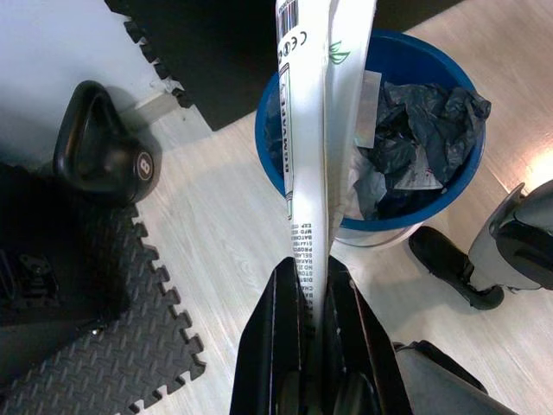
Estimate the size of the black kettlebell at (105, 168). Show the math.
Real size ~ 22.7 cm
Endpoints: (65, 111), (131, 203)
Size in pixels = sqrt((131 - 65)**2 + (203 - 111)**2) = 113 px
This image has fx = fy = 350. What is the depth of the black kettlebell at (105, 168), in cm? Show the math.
Depth = focal length * real size / size in pixels = 350 * 22.7 / 113 = 70.3 cm
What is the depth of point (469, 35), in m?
0.781
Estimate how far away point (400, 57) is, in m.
0.516
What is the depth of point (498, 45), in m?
0.766
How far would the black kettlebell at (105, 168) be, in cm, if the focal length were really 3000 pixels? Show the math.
Depth = focal length * real size / size in pixels = 3000 * 22.7 / 113 = 602.7 cm
